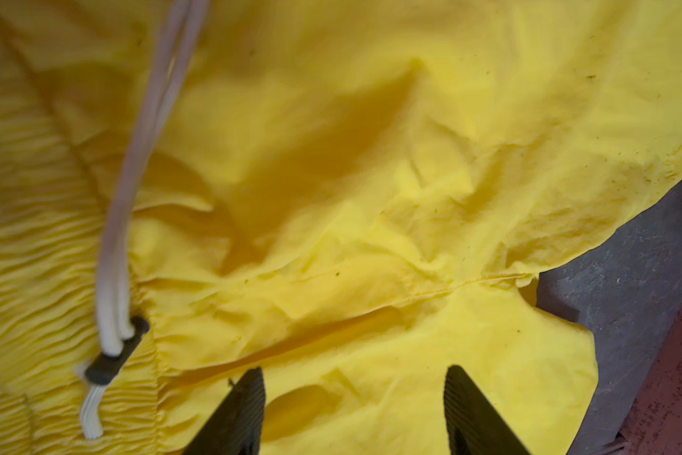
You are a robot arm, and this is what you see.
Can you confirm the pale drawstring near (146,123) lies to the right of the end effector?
Nope
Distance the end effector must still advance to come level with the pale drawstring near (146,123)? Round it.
2 inches
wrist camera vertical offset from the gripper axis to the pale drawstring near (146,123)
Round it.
Up by 2 inches
